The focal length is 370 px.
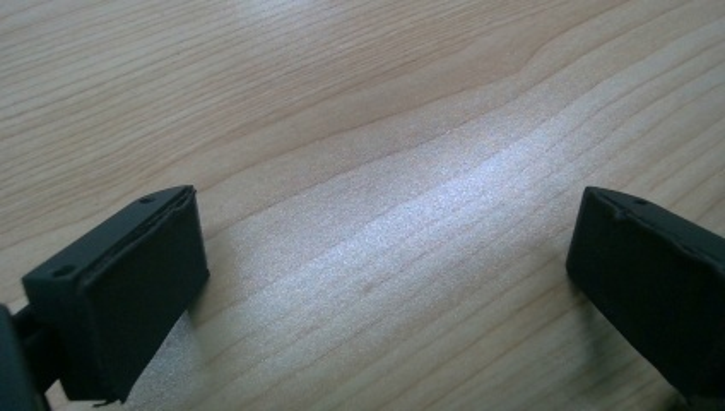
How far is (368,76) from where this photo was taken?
12.2 centimetres

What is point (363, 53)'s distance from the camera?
12.5 cm

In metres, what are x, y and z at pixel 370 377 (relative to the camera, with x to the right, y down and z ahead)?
(0.002, 0.041, 0.087)

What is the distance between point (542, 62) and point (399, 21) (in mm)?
51

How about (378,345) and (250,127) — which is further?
(250,127)

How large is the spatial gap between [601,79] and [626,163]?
3.2 cm

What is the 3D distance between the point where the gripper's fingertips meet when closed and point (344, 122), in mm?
32

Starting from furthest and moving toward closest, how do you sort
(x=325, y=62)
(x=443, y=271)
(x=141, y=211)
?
1. (x=325, y=62)
2. (x=443, y=271)
3. (x=141, y=211)

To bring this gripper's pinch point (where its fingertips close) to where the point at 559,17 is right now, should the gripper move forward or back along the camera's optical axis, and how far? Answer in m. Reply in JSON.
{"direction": "forward", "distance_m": 0.022}

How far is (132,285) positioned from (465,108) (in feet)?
0.329

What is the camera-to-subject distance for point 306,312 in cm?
9.3

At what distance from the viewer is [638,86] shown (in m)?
0.122

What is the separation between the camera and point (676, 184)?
0.354ft

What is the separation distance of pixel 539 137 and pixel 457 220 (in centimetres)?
3.9

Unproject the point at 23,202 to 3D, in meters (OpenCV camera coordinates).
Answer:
(-0.095, -0.001, 0.103)

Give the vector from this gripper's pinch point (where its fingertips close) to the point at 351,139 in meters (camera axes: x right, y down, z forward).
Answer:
(-0.013, -0.022, 0.001)

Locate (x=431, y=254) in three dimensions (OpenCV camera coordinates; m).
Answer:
(0.018, 0.013, 0.099)

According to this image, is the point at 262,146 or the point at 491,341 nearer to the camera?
the point at 491,341

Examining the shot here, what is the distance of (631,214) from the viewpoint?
6.8 cm

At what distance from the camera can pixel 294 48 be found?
126mm

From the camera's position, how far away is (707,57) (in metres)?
0.127

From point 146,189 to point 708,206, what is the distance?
6.33 inches

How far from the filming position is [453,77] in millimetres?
122

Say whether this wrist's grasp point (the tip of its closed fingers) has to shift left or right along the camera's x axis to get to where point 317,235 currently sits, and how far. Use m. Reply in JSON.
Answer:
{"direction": "left", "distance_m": 0.022}

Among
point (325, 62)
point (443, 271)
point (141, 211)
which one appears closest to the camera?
point (141, 211)

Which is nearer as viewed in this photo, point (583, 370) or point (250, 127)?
point (583, 370)

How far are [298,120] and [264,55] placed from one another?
29 mm
